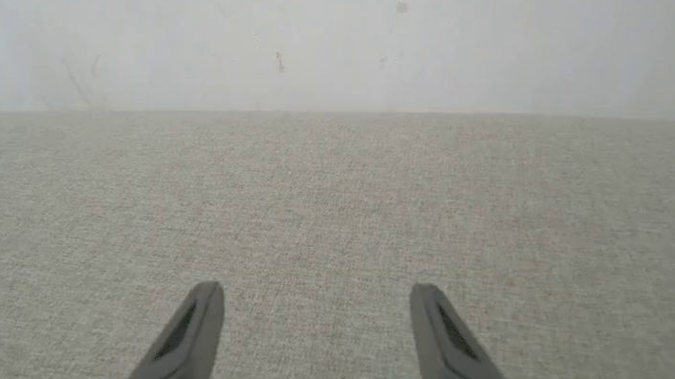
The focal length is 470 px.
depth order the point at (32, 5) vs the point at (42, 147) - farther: point at (32, 5)
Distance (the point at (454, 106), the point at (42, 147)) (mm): 361
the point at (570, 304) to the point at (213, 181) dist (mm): 169
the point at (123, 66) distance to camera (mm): 541
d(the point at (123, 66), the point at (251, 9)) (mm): 177
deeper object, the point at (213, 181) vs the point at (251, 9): point at (251, 9)
